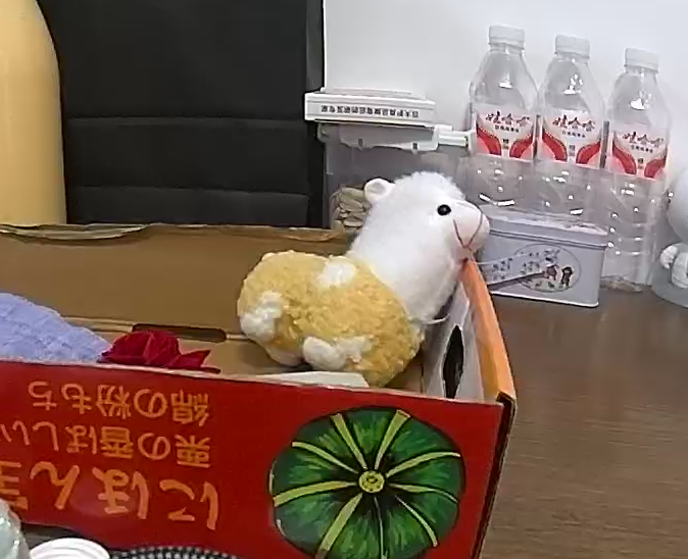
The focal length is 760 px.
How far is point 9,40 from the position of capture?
1.671 feet

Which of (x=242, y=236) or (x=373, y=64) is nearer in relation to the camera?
(x=242, y=236)

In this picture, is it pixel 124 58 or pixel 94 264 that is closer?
pixel 94 264

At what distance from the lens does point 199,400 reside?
0.716ft

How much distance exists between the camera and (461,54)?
0.702 metres

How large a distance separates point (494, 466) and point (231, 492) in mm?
81

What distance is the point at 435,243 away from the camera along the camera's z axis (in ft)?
1.215

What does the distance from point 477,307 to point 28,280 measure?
291 mm

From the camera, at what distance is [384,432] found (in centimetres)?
21.7

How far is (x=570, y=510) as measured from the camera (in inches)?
11.64

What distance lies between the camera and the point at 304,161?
2.038ft

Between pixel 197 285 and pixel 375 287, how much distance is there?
0.134 m

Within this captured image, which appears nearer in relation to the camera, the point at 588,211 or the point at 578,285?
the point at 578,285

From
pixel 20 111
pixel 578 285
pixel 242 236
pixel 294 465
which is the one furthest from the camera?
pixel 578 285

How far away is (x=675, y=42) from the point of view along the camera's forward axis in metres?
0.673

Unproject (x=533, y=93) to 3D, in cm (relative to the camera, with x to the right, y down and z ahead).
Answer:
(17.7, -17.9, 68.2)

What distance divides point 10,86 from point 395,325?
1.137 ft

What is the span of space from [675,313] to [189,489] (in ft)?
1.767

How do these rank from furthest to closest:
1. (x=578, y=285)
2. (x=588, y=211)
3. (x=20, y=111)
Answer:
1. (x=588, y=211)
2. (x=578, y=285)
3. (x=20, y=111)

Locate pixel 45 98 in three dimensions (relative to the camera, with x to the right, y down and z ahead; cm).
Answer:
(-21.9, -14.9, 54.4)

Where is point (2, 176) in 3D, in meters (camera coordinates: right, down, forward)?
(-0.245, -0.086, 0.522)

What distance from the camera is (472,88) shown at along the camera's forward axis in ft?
2.271
